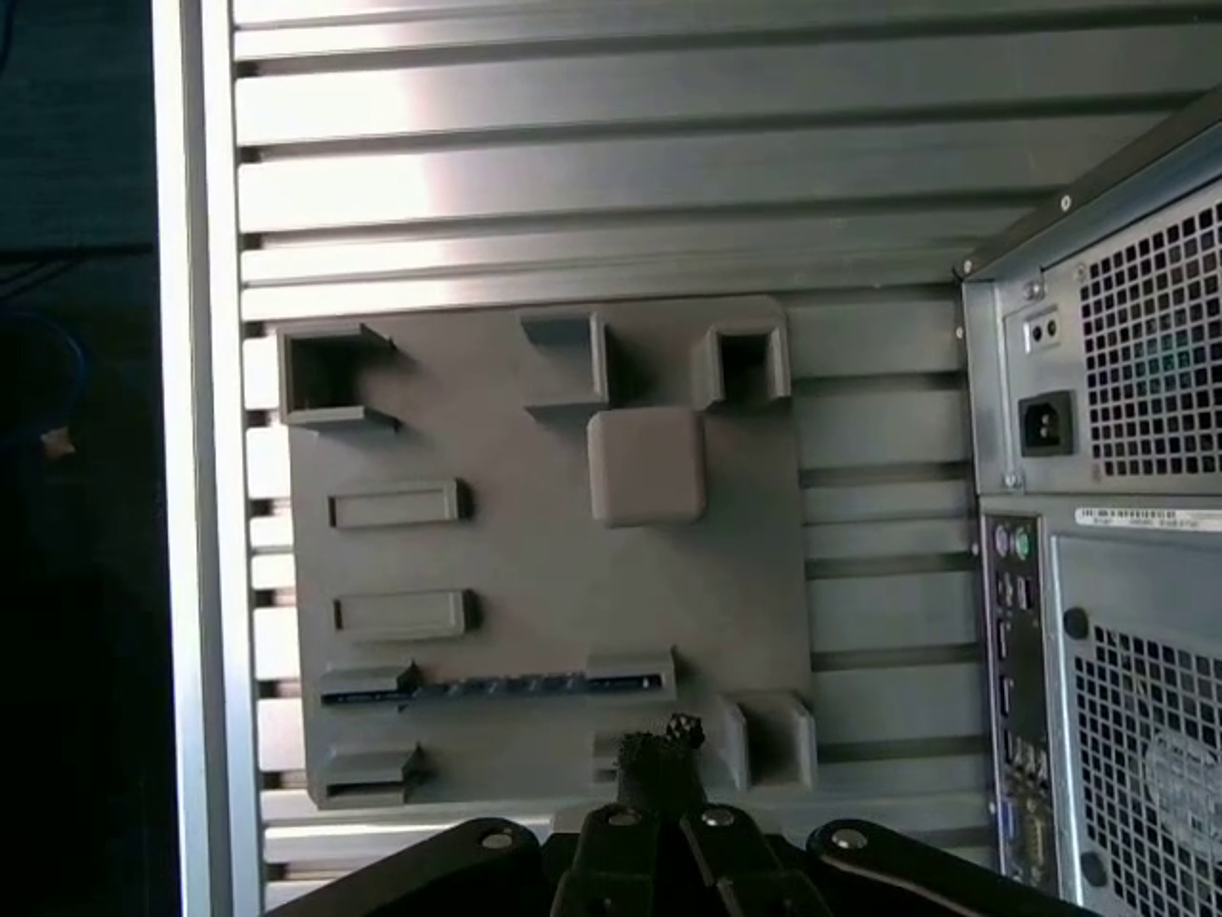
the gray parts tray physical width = 21.5 cm
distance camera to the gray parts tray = 32.1 cm
